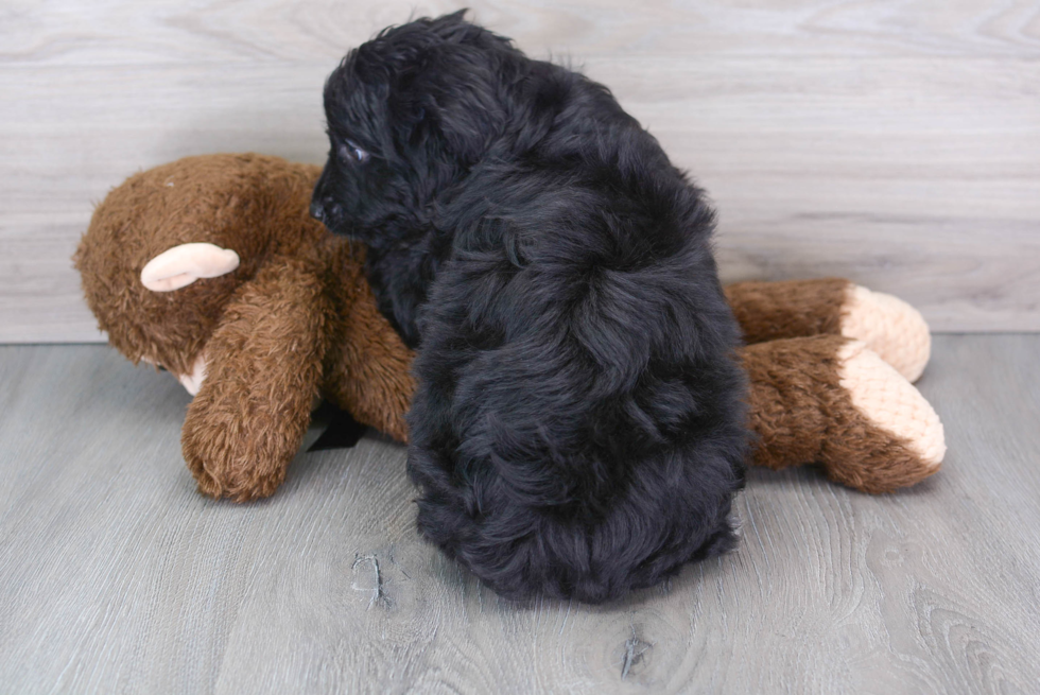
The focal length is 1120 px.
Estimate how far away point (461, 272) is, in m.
0.481
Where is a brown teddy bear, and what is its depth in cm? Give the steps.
Position in the image: (329, 332)
Endpoints: (87, 288), (934, 415)
Apparent size = sqrt((934 - 87)^2 + (415 - 288)^2) = 856 px
Actual size ≈ 43.0 cm
Distance from the camera = focal length * actual size / apparent size = 1120 * 43.0 / 856 = 56.3 cm
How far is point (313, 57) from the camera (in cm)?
63.8
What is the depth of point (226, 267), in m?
0.558
